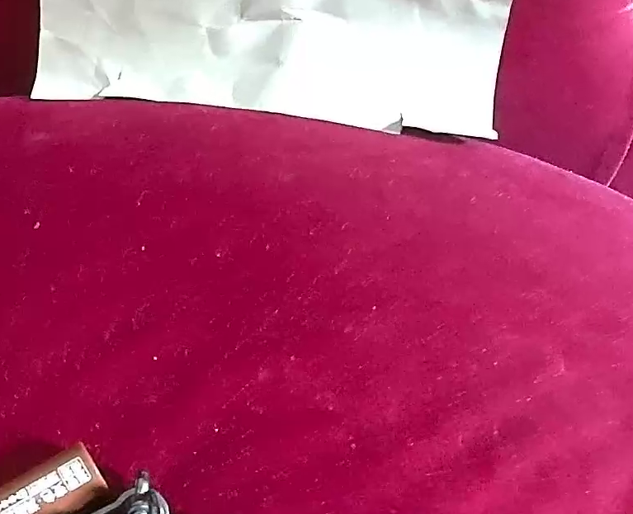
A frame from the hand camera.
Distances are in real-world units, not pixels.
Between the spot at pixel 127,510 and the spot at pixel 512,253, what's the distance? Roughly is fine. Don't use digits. One hundred ninety-three millimetres
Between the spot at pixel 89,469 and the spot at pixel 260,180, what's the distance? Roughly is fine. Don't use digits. One hundred fifty-six millimetres
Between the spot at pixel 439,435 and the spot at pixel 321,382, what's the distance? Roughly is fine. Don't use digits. Forty-one millimetres
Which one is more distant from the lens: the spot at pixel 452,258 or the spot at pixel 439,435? The spot at pixel 452,258
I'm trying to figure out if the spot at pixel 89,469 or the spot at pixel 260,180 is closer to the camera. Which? The spot at pixel 89,469
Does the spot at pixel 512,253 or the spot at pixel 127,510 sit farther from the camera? The spot at pixel 512,253
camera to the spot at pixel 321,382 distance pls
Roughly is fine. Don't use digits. One hundred fifty-four millimetres
